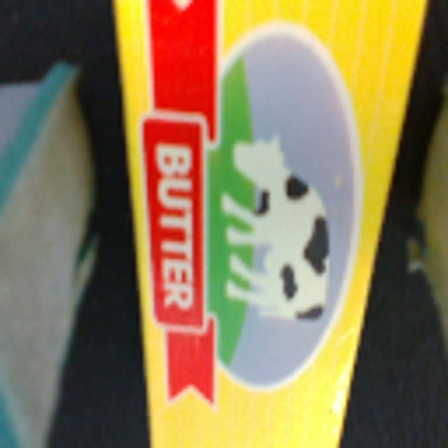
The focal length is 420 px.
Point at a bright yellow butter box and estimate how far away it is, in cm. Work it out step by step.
Position in the image: (264, 134)
Edge pixels: (138, 224), (379, 224)
Size in pixels = 379 - 138 = 241 px
Actual size ≈ 3.9 cm
Distance from the camera = focal length * actual size / size in pixels = 420 * 3.9 / 241 = 6.8 cm
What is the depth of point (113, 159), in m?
0.087
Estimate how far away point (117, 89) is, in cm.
7.9
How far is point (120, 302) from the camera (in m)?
0.100
